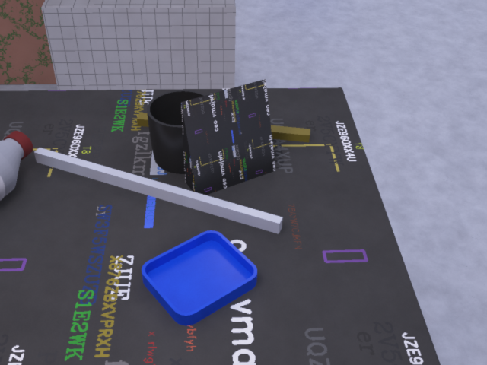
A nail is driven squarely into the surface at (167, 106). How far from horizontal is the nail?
roughly 1 degree
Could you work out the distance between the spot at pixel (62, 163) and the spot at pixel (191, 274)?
roughly 0.22 m
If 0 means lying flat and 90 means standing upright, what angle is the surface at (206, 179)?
roughly 73 degrees
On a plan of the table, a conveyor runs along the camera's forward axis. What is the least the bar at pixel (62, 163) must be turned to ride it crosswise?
roughly 22 degrees
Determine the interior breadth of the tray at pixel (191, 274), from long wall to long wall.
roughly 0.07 m
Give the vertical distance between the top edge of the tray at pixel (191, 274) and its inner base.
roughly 0.01 m
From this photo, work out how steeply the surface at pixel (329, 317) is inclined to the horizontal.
roughly 0 degrees
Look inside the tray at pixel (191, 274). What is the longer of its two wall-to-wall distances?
roughly 0.08 m
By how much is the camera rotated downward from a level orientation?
roughly 39 degrees
